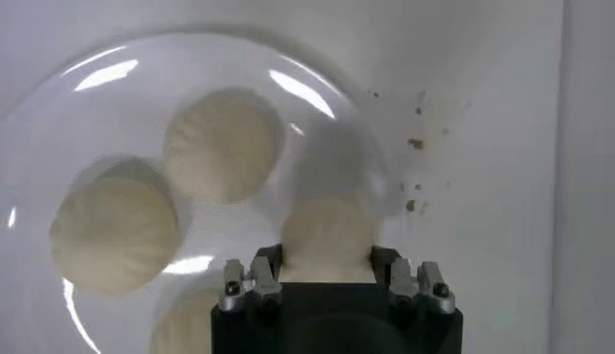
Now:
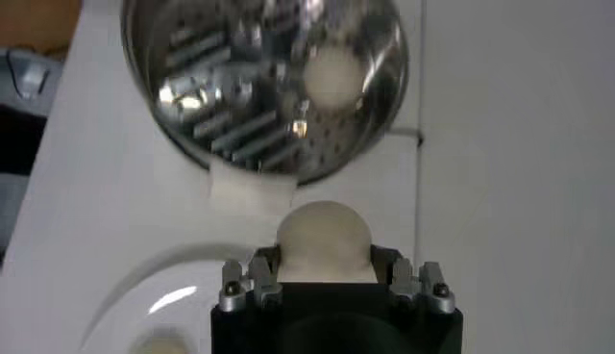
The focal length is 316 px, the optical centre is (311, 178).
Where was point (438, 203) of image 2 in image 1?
out of view
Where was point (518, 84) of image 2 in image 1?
out of view
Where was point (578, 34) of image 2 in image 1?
out of view
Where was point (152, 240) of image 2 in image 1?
out of view
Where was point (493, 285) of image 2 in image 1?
out of view
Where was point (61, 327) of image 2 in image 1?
out of view
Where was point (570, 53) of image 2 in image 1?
out of view
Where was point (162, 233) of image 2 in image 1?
out of view
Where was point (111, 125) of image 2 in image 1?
out of view
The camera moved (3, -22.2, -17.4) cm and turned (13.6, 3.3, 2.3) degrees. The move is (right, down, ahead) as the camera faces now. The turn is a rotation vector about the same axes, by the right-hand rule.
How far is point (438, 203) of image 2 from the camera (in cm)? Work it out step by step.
In image 1: out of view, so can't triangulate
Depth: about 43.7 cm
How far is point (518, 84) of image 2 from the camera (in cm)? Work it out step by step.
In image 1: out of view, so can't triangulate
Depth: about 42.7 cm
